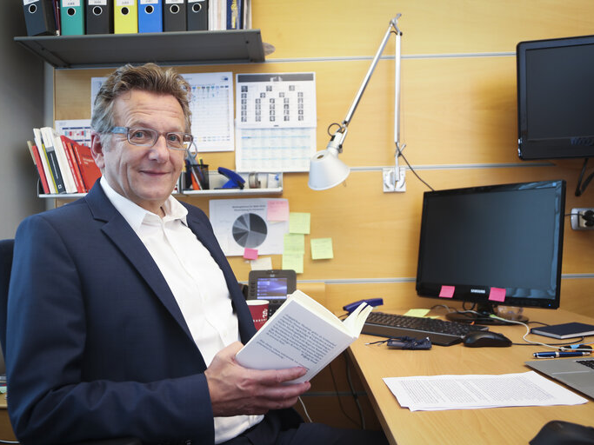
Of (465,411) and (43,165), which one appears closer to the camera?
(465,411)

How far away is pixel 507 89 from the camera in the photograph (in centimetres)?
191

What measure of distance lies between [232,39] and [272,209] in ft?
2.42

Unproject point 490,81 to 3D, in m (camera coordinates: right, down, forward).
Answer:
(0.88, -0.64, 1.91)

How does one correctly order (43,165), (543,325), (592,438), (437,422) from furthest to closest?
(43,165) > (543,325) > (437,422) > (592,438)

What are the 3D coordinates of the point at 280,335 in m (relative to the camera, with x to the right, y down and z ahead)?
(-0.03, 0.20, 0.73)

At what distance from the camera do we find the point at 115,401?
0.74 metres

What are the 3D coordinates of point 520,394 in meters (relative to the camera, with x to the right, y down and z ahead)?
(0.43, 0.33, 0.81)

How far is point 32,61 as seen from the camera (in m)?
1.92

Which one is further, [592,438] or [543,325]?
[543,325]

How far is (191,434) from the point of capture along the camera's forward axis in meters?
0.77

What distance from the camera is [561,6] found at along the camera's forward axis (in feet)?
6.26

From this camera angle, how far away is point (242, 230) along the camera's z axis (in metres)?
1.89

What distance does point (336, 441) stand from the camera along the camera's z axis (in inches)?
42.1

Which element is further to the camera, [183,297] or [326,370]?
[326,370]

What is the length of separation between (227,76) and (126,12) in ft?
1.58

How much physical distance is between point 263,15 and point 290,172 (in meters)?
0.73

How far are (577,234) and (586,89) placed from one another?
623 mm

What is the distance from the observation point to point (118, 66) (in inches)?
75.2

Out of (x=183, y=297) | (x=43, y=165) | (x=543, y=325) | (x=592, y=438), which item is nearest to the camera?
(x=592, y=438)

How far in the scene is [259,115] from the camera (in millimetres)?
1896

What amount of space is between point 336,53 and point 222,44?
52 cm

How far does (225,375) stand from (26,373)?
35 centimetres
